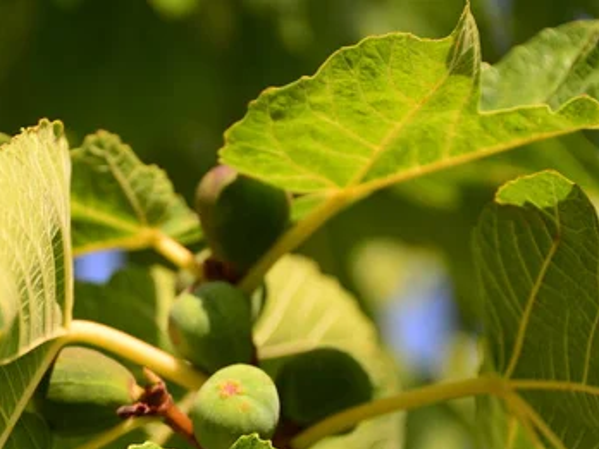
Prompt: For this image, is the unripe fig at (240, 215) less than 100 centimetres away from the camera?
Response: yes

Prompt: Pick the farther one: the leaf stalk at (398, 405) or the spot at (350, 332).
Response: the spot at (350, 332)

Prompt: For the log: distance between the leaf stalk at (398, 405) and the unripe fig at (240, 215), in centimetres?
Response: 7.5 centimetres

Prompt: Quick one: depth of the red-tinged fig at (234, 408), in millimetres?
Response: 482 millimetres

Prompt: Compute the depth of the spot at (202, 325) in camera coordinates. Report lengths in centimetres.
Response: 51.6 centimetres

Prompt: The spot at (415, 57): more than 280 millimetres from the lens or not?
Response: yes

